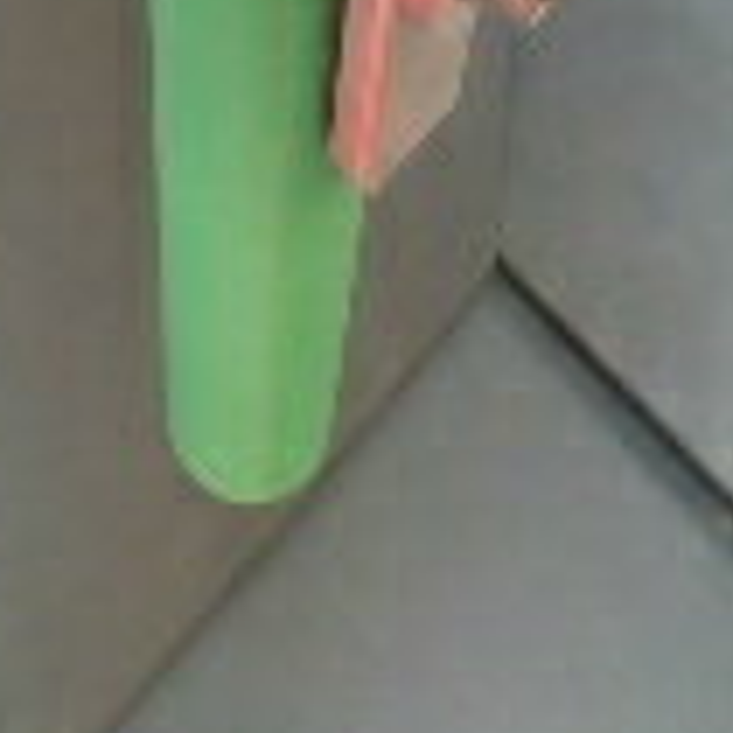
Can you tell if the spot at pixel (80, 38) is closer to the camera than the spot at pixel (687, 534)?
Yep.

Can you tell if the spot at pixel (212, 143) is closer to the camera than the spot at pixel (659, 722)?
Yep.

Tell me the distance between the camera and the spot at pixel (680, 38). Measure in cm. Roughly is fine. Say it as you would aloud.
Thirty-seven centimetres.

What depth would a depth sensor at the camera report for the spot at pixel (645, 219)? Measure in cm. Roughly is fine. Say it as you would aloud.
Thirty-eight centimetres.

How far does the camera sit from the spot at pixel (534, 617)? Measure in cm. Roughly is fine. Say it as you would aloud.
Thirty-six centimetres.

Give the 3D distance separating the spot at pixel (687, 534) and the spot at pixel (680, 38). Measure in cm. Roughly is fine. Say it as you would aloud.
Twelve centimetres.

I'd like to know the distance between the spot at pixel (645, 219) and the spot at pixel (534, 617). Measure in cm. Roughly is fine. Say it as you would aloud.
Eleven centimetres.

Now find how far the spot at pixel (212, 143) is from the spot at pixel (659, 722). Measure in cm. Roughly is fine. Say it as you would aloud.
Twenty-six centimetres.

